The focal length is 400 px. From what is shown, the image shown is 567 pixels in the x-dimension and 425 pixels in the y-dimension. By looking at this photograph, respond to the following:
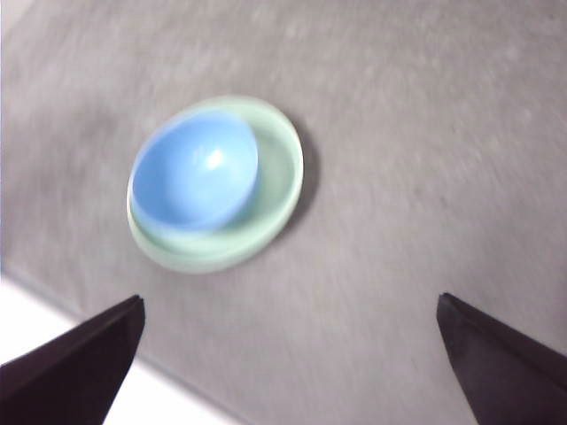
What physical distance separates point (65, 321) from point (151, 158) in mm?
197

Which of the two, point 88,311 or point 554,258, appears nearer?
point 554,258

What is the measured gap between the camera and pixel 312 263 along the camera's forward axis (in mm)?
378

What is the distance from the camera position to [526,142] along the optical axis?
370 millimetres

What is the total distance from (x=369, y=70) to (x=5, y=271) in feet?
1.589

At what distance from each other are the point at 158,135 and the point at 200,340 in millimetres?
214

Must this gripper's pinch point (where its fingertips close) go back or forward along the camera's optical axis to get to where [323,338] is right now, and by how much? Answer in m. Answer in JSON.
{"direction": "forward", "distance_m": 0.226}

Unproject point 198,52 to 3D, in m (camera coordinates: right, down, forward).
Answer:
(-0.122, -0.212, 0.535)

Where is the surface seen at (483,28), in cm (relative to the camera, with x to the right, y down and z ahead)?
(20.7, -19.7, 43.1)

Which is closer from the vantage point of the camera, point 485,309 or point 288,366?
point 485,309

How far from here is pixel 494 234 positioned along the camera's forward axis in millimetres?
346

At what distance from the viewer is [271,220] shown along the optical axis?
0.399m

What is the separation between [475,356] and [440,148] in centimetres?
32.1

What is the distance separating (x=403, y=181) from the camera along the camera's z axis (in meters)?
0.386

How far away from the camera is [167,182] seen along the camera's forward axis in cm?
43.4

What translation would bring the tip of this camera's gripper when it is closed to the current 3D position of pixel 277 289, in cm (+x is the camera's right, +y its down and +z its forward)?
(-1.3, 4.4, 25.4)

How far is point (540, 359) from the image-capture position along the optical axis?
8.2 centimetres

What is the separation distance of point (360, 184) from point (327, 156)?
0.049 m

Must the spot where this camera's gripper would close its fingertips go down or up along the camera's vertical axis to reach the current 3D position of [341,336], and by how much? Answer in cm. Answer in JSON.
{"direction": "down", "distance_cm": 7.9}

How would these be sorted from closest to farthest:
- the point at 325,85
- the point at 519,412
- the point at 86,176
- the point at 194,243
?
1. the point at 519,412
2. the point at 194,243
3. the point at 325,85
4. the point at 86,176

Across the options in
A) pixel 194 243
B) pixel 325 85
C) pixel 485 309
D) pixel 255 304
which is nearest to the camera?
pixel 485 309

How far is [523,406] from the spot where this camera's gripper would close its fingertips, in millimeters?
63

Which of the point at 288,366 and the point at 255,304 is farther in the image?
the point at 255,304

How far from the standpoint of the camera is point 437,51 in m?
0.435

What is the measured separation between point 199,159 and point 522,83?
33.9cm

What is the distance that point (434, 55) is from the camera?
434 mm

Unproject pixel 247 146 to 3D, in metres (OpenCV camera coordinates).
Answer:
(-0.044, -0.067, 0.410)
